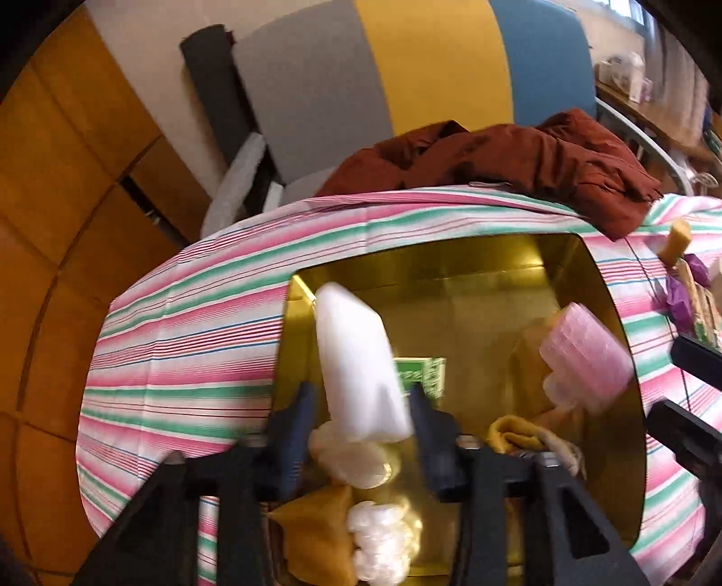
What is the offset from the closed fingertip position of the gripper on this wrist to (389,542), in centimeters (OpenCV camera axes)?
(2.0, 11.5, 0.4)

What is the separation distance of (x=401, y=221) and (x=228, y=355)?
25.4 cm

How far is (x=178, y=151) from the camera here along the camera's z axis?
87.8cm

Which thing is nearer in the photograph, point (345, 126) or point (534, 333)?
point (534, 333)

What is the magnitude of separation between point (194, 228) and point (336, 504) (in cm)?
116.0

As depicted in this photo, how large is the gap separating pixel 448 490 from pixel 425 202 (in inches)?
12.41

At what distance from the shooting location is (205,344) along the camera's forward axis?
0.309 meters

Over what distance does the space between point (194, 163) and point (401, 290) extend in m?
1.242

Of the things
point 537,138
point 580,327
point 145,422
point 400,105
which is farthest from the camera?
point 400,105

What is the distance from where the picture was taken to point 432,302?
9.87 inches

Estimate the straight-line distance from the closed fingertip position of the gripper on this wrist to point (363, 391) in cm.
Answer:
1.0

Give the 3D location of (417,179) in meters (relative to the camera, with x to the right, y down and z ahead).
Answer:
(0.089, -0.208, 0.384)

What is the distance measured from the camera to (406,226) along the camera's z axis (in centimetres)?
30.3

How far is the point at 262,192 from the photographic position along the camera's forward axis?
2.836ft

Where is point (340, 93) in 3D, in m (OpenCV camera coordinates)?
(-0.052, -0.599, 0.570)

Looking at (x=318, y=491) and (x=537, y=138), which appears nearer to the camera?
(x=318, y=491)

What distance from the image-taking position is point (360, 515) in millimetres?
148

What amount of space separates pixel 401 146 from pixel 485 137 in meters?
0.195

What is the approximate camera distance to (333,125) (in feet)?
2.124

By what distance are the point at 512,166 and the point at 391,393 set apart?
1.023 feet

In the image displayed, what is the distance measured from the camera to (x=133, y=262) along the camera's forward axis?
657 mm

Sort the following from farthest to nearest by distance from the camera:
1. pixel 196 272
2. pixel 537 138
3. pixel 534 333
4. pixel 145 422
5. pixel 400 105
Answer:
pixel 400 105 > pixel 196 272 > pixel 145 422 > pixel 537 138 > pixel 534 333

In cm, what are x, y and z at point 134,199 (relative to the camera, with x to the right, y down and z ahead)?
(-79.6, -40.9, 67.3)

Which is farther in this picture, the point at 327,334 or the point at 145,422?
the point at 145,422

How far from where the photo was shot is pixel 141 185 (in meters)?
0.661

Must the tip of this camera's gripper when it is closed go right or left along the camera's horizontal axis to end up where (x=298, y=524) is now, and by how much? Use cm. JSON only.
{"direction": "left", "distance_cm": 4.1}

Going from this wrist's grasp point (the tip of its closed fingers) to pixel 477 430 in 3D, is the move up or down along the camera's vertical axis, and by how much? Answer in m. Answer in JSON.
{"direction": "down", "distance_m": 0.056}
